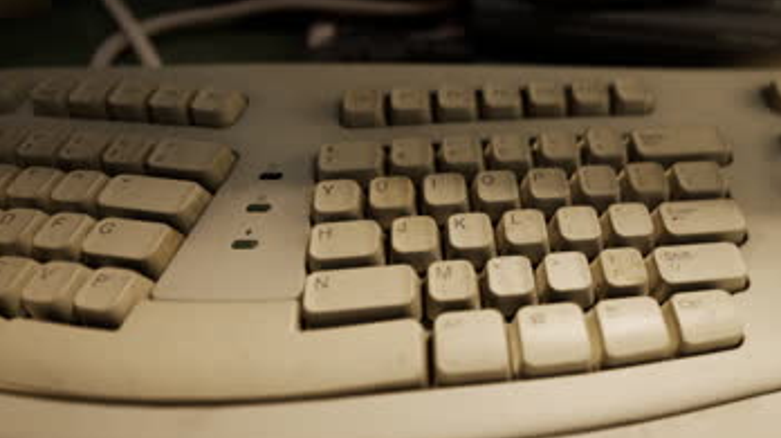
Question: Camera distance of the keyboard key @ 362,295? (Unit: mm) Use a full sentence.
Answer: The keyboard key @ 362,295 appears at a camera distance of 329 millimeters.

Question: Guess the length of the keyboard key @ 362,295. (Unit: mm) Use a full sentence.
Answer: Measured end to end, the keyboard key @ 362,295 is approximately 37 millimeters.

